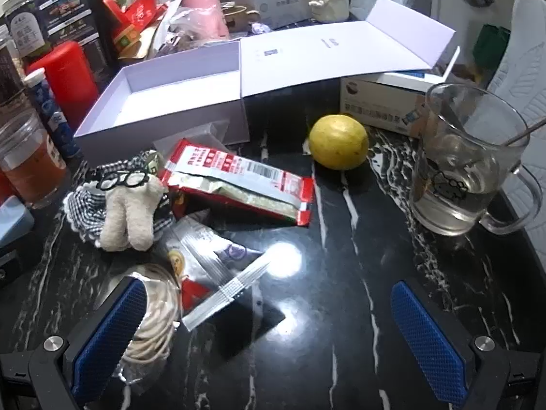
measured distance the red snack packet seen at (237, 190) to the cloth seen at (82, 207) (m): 0.154
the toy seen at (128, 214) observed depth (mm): 202
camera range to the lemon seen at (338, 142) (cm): 26.4
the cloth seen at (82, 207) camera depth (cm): 24.7
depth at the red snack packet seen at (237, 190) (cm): 25.7
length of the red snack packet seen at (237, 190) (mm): 139
